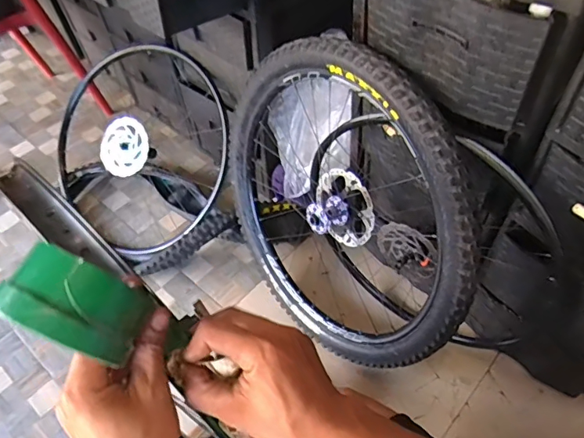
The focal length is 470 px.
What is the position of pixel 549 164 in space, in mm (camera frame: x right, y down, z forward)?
(419, -88, 740)

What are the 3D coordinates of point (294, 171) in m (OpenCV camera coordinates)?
(0.010, -0.116, 1.169)

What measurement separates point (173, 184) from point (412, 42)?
91.7cm

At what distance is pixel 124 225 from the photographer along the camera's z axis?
1471 millimetres

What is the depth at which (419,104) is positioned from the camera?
0.734 m

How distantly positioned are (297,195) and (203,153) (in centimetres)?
56.0

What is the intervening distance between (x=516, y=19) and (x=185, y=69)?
1.012 metres

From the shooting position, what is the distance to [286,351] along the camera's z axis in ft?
1.144

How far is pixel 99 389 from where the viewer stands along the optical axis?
12.71 inches

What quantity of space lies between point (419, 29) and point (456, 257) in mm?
362

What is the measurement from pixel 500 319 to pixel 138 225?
104.6 centimetres

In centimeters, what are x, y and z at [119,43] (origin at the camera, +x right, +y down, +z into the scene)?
(-55.6, -57.1, 159.5)

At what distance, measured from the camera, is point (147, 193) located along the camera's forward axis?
158.1 centimetres

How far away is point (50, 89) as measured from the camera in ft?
6.437

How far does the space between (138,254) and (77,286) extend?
1.092 metres

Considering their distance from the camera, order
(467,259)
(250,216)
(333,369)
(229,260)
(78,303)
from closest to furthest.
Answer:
(78,303), (467,259), (333,369), (250,216), (229,260)

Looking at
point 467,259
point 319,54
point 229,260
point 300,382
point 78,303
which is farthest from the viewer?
point 229,260

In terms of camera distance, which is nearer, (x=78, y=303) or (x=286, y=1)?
(x=78, y=303)

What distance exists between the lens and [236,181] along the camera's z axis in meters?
1.223

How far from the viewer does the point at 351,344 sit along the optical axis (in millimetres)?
1062

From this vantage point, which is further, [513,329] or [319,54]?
[513,329]

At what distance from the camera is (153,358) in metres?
0.346
